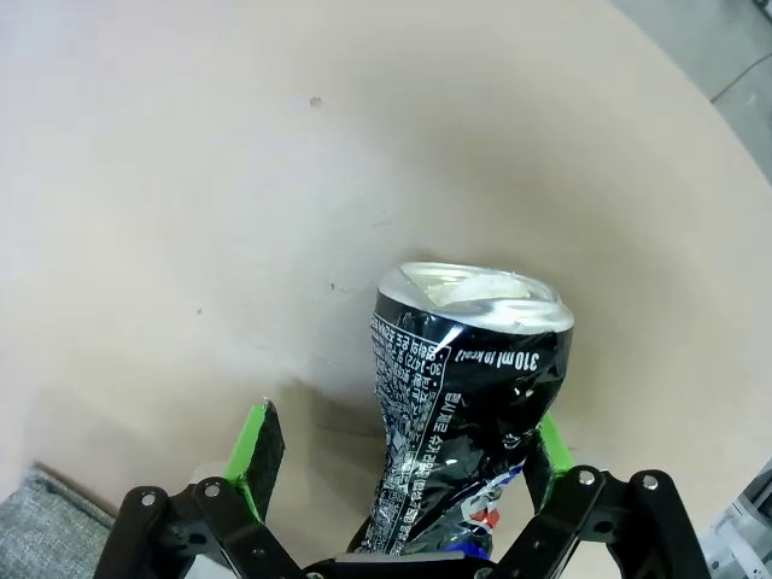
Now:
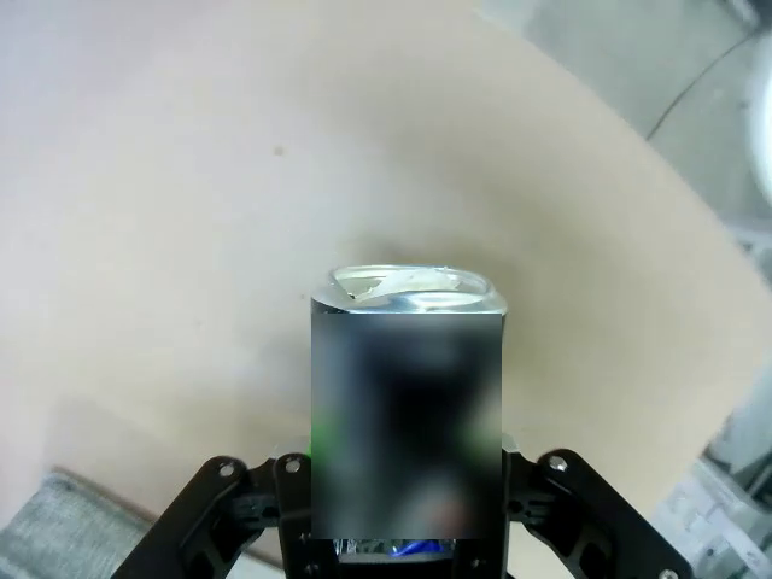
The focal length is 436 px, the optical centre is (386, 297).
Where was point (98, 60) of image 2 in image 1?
out of view
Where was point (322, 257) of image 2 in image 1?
[357, 238]
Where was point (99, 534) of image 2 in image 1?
[80, 546]
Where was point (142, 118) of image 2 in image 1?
[141, 59]
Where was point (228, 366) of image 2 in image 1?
[232, 366]
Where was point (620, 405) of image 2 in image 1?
[684, 430]
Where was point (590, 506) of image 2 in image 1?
on the gripper
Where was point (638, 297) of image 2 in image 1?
[719, 308]
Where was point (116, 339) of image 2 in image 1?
[100, 326]
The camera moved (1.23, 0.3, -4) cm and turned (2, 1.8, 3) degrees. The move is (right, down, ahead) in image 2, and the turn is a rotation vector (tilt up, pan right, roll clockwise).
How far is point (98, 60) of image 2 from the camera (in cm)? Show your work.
Match in image 1: out of view, so can't triangulate
Estimated depth ≈ 15.7 cm
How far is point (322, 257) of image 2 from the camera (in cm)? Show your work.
Match in image 1: (357, 238)
Lens distortion: small
With the camera's turn undone = (357, 238) rotated by (-2, -1.8, -3) degrees = (341, 255)
Parallax in x = 341 - 322 = 19 px
Pixels from centre = 341 - 386 = -45 px
Depth = (focal length × move right - pixels from centre × move ahead) / parallax = (436 × 1.23 - (-45) × (-4)) / 19 = (536.28 - 180) / 19 = 356.28 / 19 = 18.8 cm
